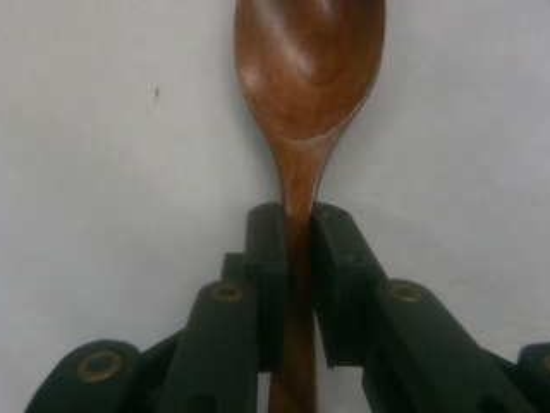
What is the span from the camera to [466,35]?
0.12 m

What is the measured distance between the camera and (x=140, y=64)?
0.12 meters

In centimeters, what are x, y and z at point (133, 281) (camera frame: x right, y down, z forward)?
(-4.5, 2.4, 11.6)

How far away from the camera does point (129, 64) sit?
0.12 m

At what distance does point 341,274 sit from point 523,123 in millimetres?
91

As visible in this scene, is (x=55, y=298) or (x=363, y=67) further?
(x=55, y=298)

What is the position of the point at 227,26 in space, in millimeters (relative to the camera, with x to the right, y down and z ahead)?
(-15, -58, 121)

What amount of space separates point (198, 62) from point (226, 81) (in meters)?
0.01

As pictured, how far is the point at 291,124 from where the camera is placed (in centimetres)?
9.3

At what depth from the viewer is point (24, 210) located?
11.6cm

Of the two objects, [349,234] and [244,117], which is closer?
[349,234]

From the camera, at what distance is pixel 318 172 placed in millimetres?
93

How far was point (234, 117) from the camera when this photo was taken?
11.9 cm

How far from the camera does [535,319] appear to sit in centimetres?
11.8

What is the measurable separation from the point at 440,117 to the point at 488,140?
0.055ft

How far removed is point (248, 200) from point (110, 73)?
6.1 centimetres

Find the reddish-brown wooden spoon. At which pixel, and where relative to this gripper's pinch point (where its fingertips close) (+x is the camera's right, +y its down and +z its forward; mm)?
(310,78), offset (4, -40, -21)

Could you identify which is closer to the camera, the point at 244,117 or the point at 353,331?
the point at 353,331
